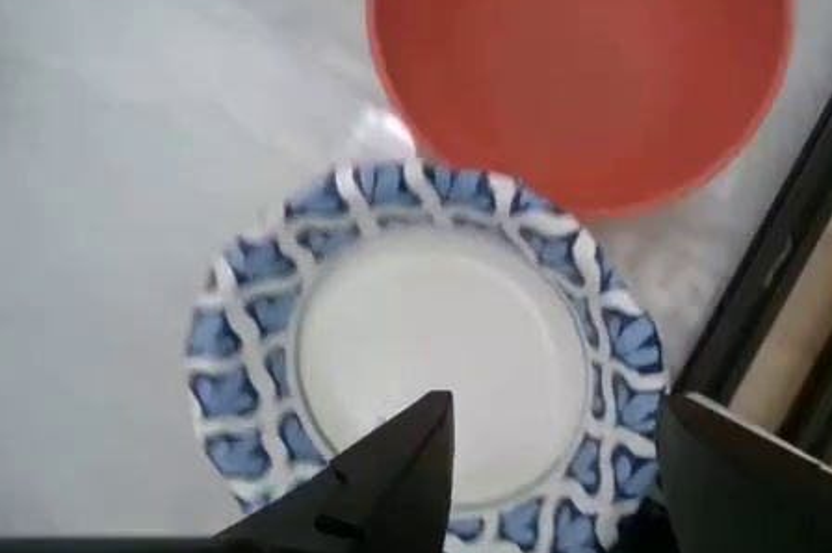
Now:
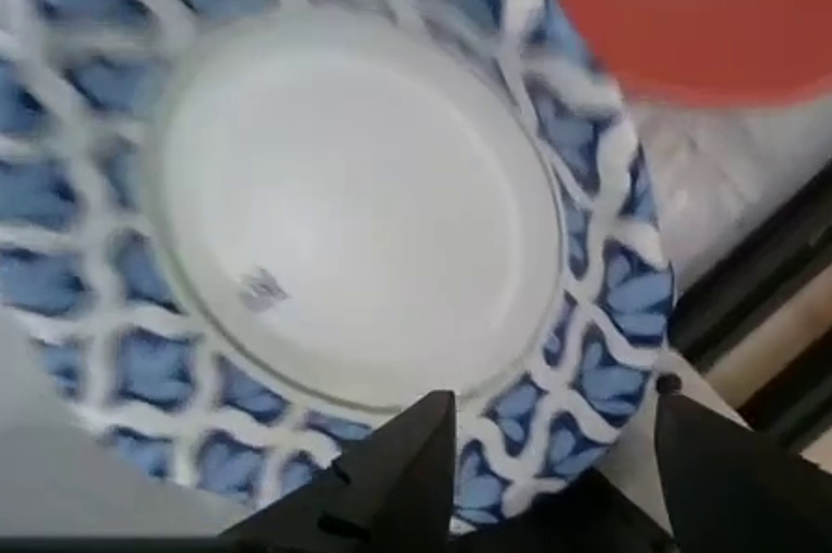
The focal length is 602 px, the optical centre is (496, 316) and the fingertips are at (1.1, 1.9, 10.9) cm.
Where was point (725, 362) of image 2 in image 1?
[742, 392]
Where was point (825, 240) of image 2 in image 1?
[780, 278]
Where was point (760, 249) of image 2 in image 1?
[732, 300]
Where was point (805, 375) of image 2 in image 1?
[814, 388]
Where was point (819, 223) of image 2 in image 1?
[766, 266]
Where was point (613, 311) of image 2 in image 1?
[622, 356]
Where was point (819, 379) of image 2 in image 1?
[827, 387]
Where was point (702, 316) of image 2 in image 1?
[710, 360]
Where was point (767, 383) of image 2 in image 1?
[792, 406]
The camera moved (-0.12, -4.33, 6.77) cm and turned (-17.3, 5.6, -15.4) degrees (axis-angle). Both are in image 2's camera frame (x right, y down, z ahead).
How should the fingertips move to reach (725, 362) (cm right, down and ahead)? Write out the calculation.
Match in image 1: (742, 392)
Lens distortion: small
Without the rotation = (742, 392) rotated by (17.3, -5.6, 15.4) degrees = (671, 264)
Shift in y = 264 - 362 = -98 px
Pixels from centre = 264 - 316 = -52 px
Depth = (focal length * move down - pixels from centre * move ahead) / shift = (602 * (-4.33) - (-52) * 6.77) / (-98) = (-2606.66 - (-352.04)) / (-98) = -2254.62 / (-98) = 23.0 cm
Right of the camera = (x - centre x) * depth / focal length = (725 - 496) * 23.0 / 602 = 8.7 cm
Down from the camera = (y - centre y) * depth / focal length = (362 - 316) * 23.0 / 602 = 1.8 cm
From the fingertips = (right, down, depth) - fingertips = (8.7, 1.8, 23.0) - (1.1, 1.9, 10.9) = (7.6, -0.1, 12.1) cm
Would the fingertips close on that exact spot? no
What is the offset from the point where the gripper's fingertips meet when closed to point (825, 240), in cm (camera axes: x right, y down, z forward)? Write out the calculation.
Match in image 1: (780, 278)
Lens distortion: small
Without the rotation = (780, 278) rotated by (17.3, -5.6, 15.4) degrees = (747, 166)
Shift in x = 747 - 825 = -78 px
Pixels from centre = 747 - 496 = 251 px
Depth = (focal length * move right - pixels from centre * move ahead) / shift = (602 * (-0.12) - 251 * 6.77) / (-78) = (-72.24 - 1699.27) / (-78) = -1771.51 / (-78) = 22.7 cm
Right of the camera = (x - centre x) * depth / focal length = (825 - 496) * 22.7 / 602 = 12.4 cm
Down from the camera = (y - centre y) * depth / focal length = (240 - 316) * 22.7 / 602 = -2.9 cm
From the fingertips = (right, down, depth) - fingertips = (12.4, -2.9, 22.7) - (1.1, 1.9, 10.9) = (11.3, -4.8, 11.8) cm
Would the fingertips close on that exact spot? no
